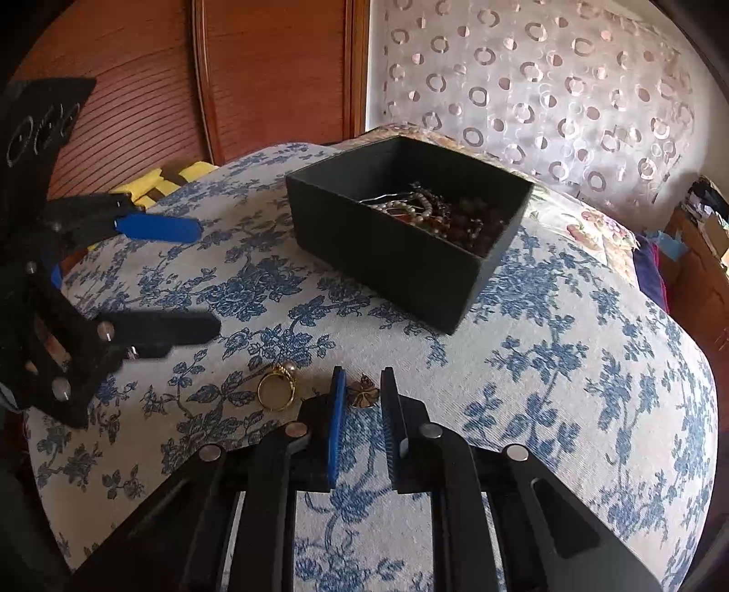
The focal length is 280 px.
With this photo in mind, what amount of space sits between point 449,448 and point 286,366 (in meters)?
0.092

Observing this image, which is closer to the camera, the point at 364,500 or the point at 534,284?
the point at 364,500

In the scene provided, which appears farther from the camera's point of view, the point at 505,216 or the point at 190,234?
the point at 505,216

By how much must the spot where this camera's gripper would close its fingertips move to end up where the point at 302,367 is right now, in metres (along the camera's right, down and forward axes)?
(-0.032, -0.006, 0.008)

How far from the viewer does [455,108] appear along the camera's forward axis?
60.40 inches

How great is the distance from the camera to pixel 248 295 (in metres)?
0.168

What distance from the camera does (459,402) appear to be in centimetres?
12.5

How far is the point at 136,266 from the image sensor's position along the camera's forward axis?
190 mm

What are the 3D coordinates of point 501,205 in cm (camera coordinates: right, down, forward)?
(10.8, -8.0, 19.1)

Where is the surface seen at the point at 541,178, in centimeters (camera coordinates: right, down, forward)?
(123.5, -89.1, 150.9)

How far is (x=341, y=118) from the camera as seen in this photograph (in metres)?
1.095

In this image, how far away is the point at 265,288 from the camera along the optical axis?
17.2 cm

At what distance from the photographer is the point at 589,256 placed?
0.203m

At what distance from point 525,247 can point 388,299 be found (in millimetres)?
136

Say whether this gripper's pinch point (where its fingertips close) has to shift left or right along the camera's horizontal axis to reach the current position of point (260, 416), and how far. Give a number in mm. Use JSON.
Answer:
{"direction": "left", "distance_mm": 50}

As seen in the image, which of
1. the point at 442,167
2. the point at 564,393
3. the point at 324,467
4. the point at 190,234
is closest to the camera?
the point at 324,467

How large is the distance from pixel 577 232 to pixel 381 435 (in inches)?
41.44

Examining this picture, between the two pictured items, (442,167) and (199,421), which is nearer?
(199,421)

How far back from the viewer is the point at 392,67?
1524mm

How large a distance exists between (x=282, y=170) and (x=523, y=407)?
1.071 feet

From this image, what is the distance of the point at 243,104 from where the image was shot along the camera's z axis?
2.245ft

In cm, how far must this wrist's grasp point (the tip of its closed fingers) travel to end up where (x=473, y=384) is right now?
5.5

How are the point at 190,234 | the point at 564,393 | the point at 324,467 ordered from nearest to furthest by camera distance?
the point at 324,467 → the point at 564,393 → the point at 190,234

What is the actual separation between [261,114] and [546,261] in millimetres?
996

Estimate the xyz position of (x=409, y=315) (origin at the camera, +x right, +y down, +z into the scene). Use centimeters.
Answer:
(2.6, 0.5, 15.9)

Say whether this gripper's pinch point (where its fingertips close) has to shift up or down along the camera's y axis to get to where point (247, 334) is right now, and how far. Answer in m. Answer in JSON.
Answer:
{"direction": "up", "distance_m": 0.021}

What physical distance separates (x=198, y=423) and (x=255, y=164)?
1.059 feet
